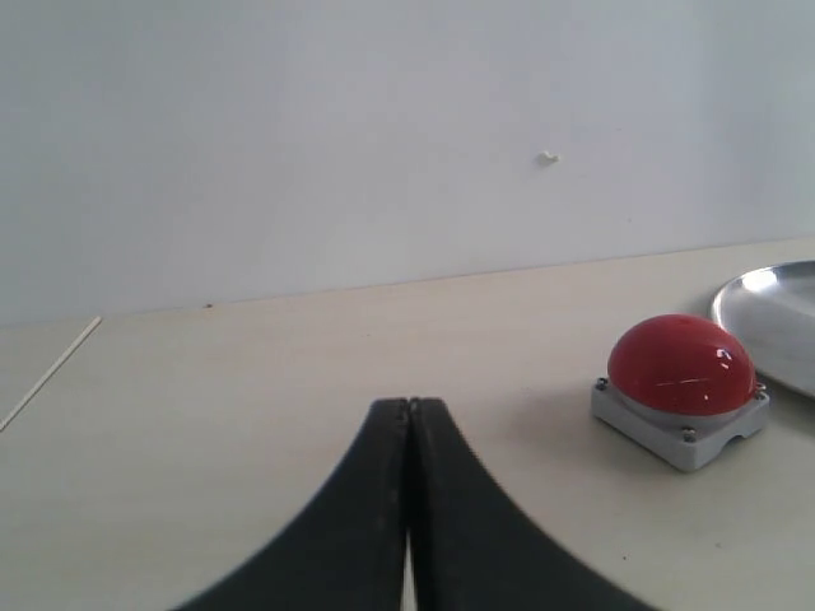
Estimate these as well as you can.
How much more forward travel do the fingers need to be level with the red button located at 680,369? Give it in centimetres.
It's 25.3 cm.
quick check: the red button located at 680,369 left or right of the tool tip
I'm going with right.
